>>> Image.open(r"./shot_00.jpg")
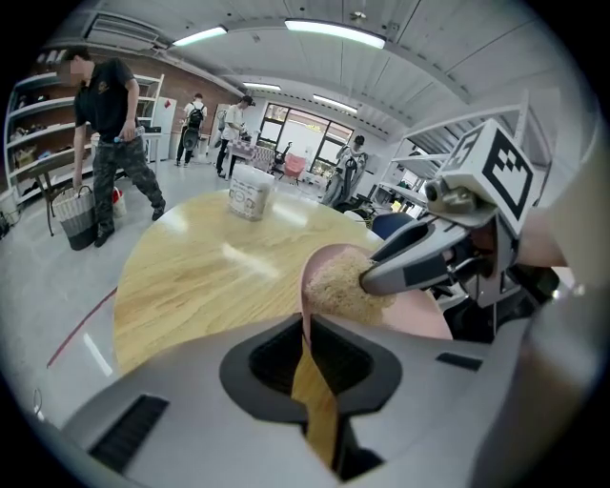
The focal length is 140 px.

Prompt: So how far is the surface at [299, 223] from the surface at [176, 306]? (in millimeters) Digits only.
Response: 257

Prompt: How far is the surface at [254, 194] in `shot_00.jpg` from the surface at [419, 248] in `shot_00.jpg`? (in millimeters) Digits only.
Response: 225

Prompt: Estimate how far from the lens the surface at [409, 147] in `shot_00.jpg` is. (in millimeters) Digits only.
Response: 3560

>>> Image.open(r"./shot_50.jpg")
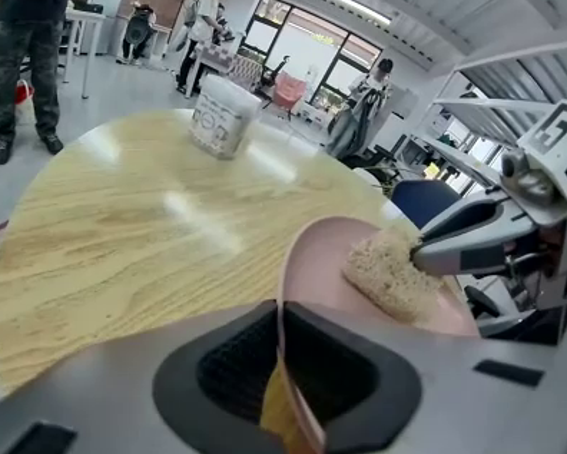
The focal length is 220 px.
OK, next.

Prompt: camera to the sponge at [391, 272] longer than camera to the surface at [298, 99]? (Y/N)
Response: N

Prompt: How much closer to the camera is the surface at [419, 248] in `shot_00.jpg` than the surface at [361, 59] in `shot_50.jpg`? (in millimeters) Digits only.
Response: 3727

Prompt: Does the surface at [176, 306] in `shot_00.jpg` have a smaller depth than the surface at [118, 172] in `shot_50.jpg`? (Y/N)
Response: Y

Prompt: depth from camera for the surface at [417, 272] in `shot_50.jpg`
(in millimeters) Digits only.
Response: 168

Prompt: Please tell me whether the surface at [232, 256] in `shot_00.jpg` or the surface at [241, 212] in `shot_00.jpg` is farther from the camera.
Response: surface at [241, 212] in `shot_00.jpg`

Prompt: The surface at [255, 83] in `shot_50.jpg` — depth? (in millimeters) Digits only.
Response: 2812

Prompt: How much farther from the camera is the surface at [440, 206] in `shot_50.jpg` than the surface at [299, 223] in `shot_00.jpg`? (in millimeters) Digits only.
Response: 635

